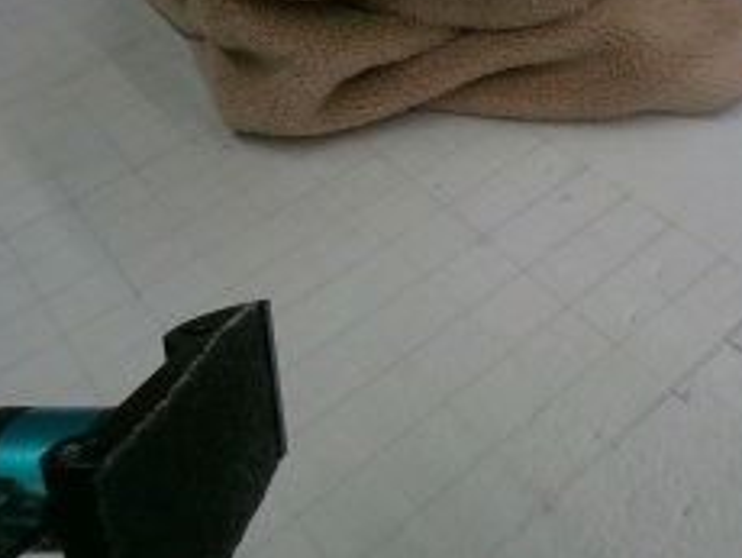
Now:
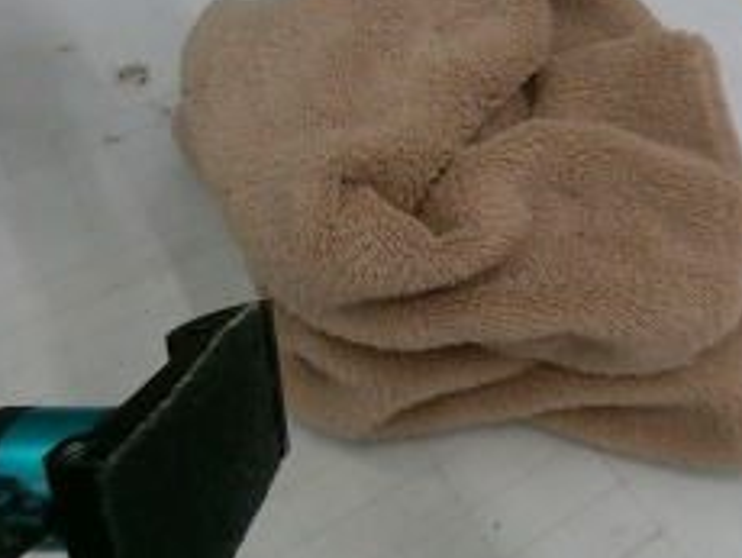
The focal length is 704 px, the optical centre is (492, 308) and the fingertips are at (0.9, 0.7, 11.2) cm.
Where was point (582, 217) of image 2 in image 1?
out of view
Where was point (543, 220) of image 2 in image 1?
out of view
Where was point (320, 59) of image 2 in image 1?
out of view
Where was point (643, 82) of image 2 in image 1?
out of view
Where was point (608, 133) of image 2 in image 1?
out of view
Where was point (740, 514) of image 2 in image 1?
[654, 147]
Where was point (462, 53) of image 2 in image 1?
out of view
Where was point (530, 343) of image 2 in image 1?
out of view
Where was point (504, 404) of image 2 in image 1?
[431, 75]
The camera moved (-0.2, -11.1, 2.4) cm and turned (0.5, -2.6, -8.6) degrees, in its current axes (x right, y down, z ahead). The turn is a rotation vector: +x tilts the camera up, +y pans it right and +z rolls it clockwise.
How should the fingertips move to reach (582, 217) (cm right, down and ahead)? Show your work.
Same point in image 1: out of view, so can't triangulate
Estimated depth ≈ 20.1 cm
Right of the camera = (x - centre x) * depth / focal length = (582 - 492) * 20.1 / 704 = 2.6 cm
Down from the camera = (y - centre y) * depth / focal length = (217 - 308) * 20.1 / 704 = -2.6 cm
Offset = (right, down, depth) - fingertips = (2.6, -2.6, 20.1) - (0.9, 0.7, 11.2) = (1.7, -3.3, 8.9) cm
Would closing now pinch that exact spot? no
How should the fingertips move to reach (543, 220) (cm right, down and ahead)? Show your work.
Same point in image 1: out of view, so can't triangulate
Estimated depth ≈ 20.0 cm
Right of the camera = (x - centre x) * depth / focal length = (543 - 492) * 20.0 / 704 = 1.4 cm
Down from the camera = (y - centre y) * depth / focal length = (220 - 308) * 20.0 / 704 = -2.5 cm
Offset = (right, down, depth) - fingertips = (1.4, -2.5, 20.0) - (0.9, 0.7, 11.2) = (0.5, -3.2, 8.8) cm
Would closing now pinch that exact spot? no
